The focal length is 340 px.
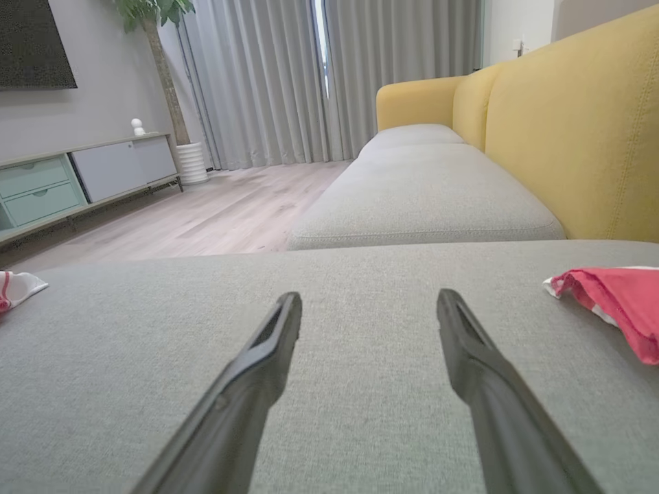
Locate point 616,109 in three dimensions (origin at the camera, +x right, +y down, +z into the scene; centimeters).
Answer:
(44.8, -21.8, 49.2)

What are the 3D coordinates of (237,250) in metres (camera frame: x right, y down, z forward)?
(-0.423, 0.020, 1.620)

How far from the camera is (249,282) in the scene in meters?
0.409

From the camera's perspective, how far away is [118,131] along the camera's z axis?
2938 millimetres

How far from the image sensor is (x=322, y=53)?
3.464 meters

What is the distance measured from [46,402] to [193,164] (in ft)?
10.940

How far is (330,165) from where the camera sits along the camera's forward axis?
3473 millimetres

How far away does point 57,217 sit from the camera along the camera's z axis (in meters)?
2.051

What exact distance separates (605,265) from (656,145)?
0.267 meters

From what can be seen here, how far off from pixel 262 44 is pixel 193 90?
0.901 m

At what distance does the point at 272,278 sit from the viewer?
411 mm

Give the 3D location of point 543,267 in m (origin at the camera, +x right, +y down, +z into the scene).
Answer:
(0.240, 0.022, 0.356)

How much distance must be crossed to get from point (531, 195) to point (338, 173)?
2.459 metres

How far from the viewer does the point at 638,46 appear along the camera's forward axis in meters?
0.461

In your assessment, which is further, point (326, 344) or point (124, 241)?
point (124, 241)

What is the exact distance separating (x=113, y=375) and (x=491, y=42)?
3311mm

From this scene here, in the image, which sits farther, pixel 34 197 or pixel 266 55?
pixel 266 55

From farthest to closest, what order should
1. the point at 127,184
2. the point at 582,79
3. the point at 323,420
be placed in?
the point at 127,184, the point at 582,79, the point at 323,420

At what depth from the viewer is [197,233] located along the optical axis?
194.6 cm

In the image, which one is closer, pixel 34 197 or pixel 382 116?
pixel 34 197

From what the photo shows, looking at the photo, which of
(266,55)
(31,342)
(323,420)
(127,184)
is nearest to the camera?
(323,420)

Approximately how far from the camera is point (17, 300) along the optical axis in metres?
0.464

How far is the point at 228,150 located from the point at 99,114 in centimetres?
138.2
